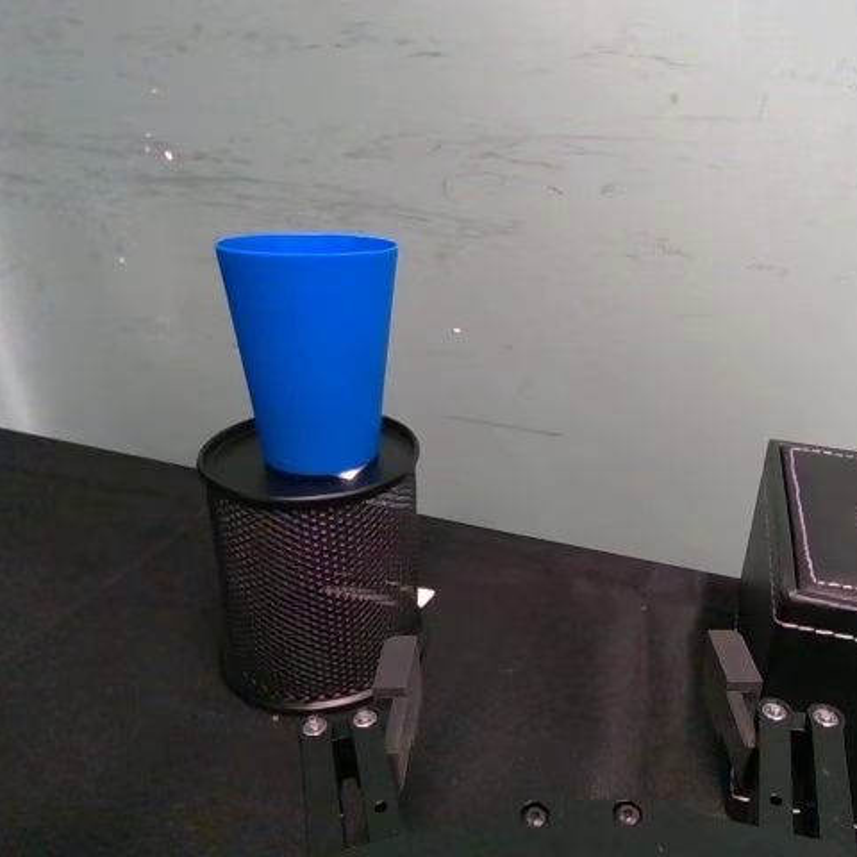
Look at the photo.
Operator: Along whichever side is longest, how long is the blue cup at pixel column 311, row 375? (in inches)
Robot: 3.6 in
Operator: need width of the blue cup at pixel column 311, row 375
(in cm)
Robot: 4.9 cm
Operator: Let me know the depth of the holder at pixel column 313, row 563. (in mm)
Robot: 249 mm
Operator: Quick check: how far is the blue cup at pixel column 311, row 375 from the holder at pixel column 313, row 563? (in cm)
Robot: 6.7 cm
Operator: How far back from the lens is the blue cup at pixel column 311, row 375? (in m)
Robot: 0.238 m
